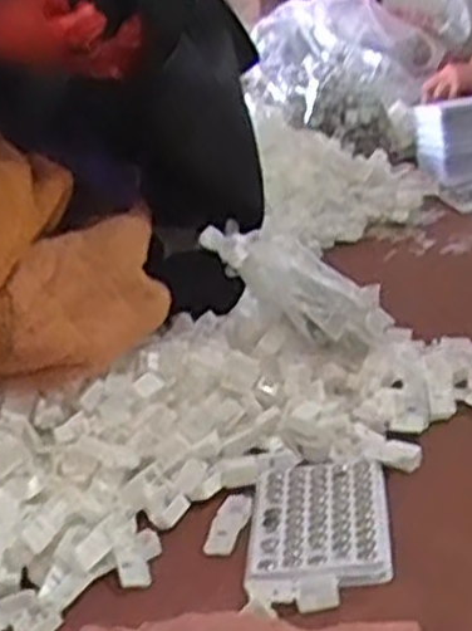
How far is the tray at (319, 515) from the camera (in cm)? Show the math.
Edge pixels: (250, 525), (389, 525)
Physical span ≈ 9.5 cm
Span in the image = 389 - 250 = 139 px
Focal length ≈ 950 px
Distance = focal length * physical span / span in the image = 950 * 9.5 / 139 = 64.9 cm
